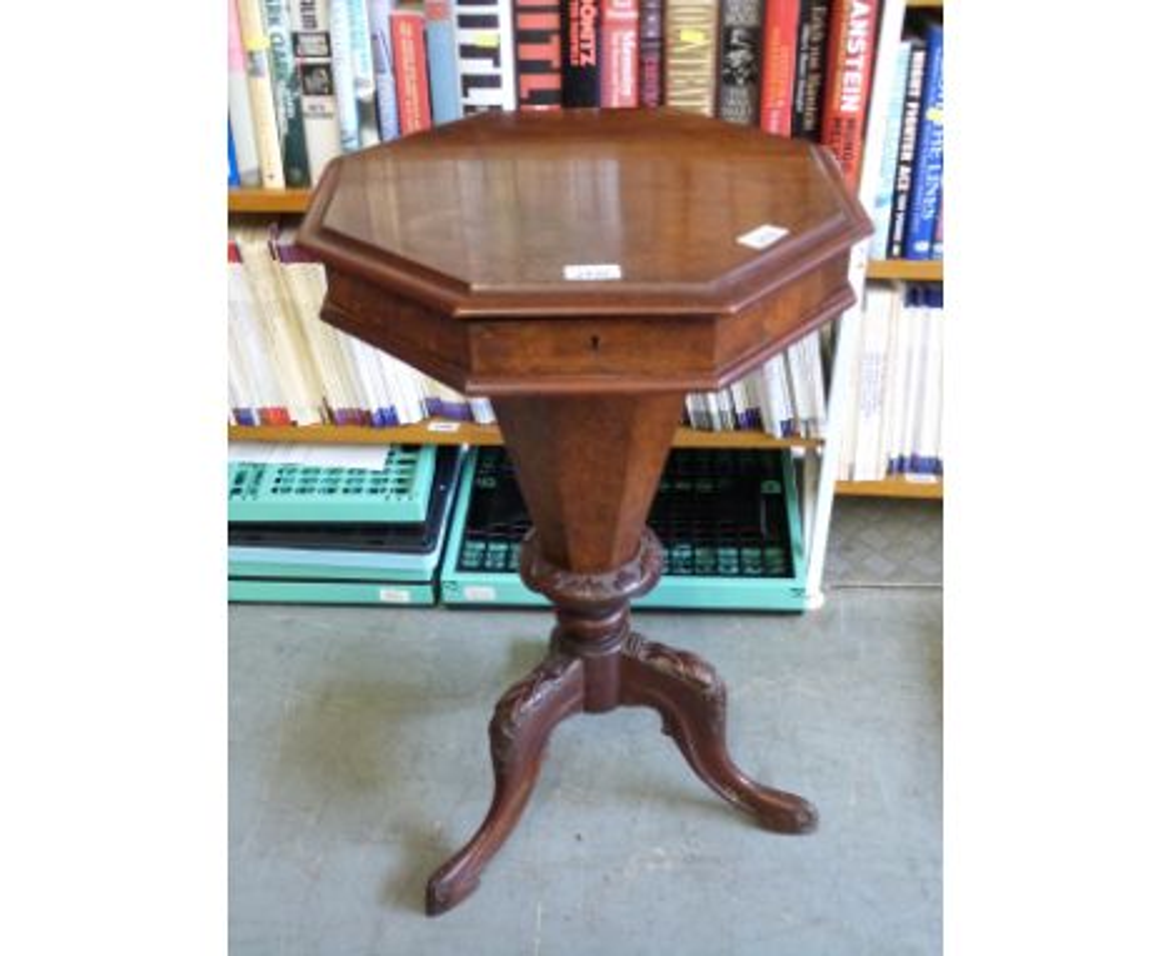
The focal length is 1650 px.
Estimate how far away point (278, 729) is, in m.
1.742
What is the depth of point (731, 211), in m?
1.254
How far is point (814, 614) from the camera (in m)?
1.867
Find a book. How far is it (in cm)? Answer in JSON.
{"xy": [927, 153], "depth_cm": 160.2}
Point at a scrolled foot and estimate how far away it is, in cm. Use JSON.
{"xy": [511, 772], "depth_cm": 154.0}
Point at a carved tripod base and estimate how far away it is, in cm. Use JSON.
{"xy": [604, 686], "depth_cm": 157.0}
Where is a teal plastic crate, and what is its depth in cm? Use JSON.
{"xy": [686, 514], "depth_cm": 191.5}
